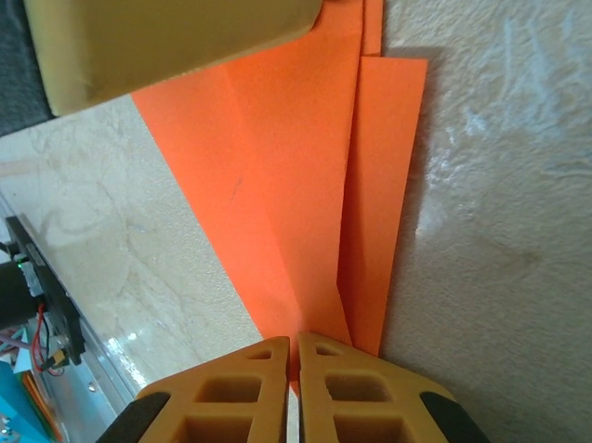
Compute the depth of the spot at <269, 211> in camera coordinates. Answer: around 3.5 inches
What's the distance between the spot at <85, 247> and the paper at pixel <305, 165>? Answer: around 8.1 inches
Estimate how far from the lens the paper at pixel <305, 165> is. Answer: around 3.0 inches
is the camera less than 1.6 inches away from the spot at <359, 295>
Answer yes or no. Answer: no
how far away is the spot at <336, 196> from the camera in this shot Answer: around 2.9 inches
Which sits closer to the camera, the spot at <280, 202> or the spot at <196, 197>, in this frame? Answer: the spot at <280, 202>
